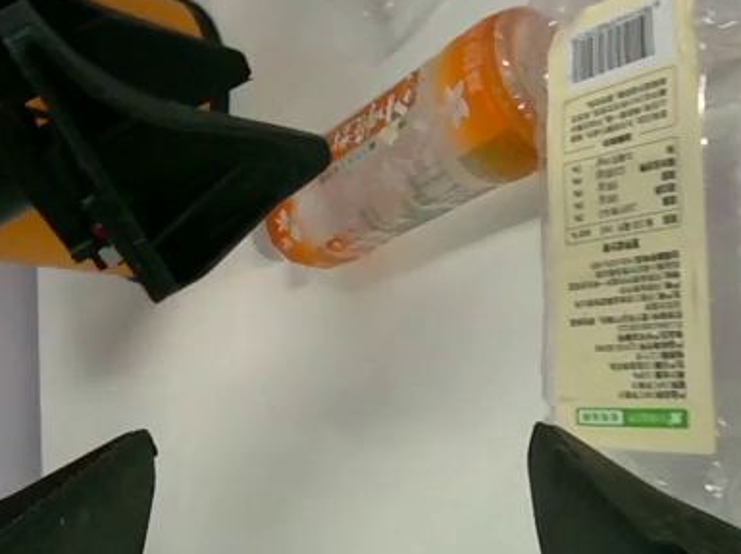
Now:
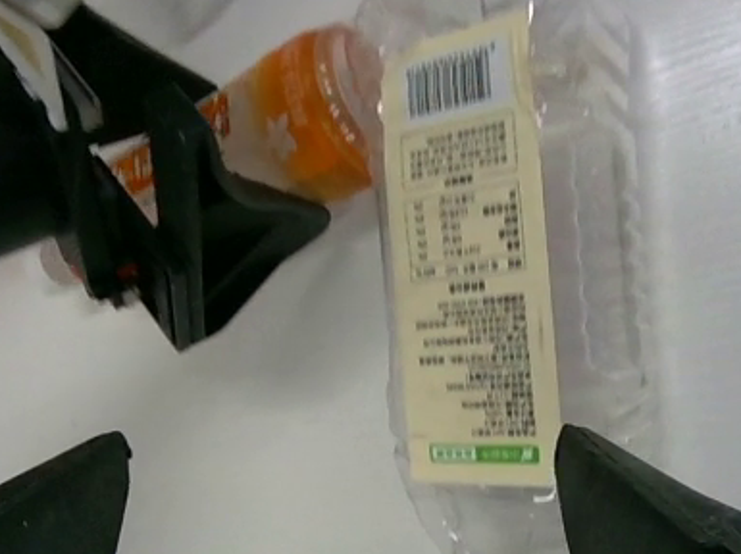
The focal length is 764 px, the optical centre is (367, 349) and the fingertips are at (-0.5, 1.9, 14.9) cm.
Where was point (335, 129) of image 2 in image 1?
[506, 97]
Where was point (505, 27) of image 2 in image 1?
out of view
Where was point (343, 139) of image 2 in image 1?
[514, 107]
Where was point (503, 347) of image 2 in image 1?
[654, 306]
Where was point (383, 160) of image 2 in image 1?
[546, 126]
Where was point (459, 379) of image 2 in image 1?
[608, 340]
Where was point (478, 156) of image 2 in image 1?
[638, 114]
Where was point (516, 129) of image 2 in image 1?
[678, 84]
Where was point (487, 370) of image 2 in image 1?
[638, 330]
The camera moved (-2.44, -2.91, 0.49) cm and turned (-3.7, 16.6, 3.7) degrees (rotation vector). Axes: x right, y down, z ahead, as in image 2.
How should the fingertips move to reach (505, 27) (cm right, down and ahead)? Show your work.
Same point in image 1: out of view, so can't triangulate
Estimated depth ~ 21.8 cm
Right of the camera = (x - centre x) * depth / focal length = (505 - 367) * 21.8 / 764 = 3.9 cm
Down from the camera = (y - centre y) * depth / focal length = (27 - 349) * 21.8 / 764 = -9.2 cm
From the fingertips = (right, down, depth) - fingertips = (3.9, -9.2, 21.8) - (-0.5, 1.9, 14.9) = (4.4, -11.1, 6.9) cm
Between the fingers? no
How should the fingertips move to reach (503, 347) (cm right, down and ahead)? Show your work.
Same point in image 1: (654, 306)
Lens distortion: small
Corrected for the turn = (654, 306) rotated by (3.7, -16.6, -3.7) degrees = (417, 250)
Disparity in y = 250 - 347 = -97 px
Pixels from centre = 250 - 349 = -99 px
Depth = (focal length * move down - pixels from centre * move ahead) / disparity = (764 * (-2.91) - (-99) * 0.49) / (-97) = (-2223.24 - (-48.51)) / (-97) = -2174.73 / (-97) = 22.4 cm
Right of the camera = (x - centre x) * depth / focal length = (503 - 367) * 22.4 / 764 = 4.0 cm
Down from the camera = (y - centre y) * depth / focal length = (347 - 349) * 22.4 / 764 = -0.1 cm
From the fingertips = (right, down, depth) - fingertips = (4.0, -0.1, 22.4) - (-0.5, 1.9, 14.9) = (4.5, -2.0, 7.5) cm
Between the fingers? no
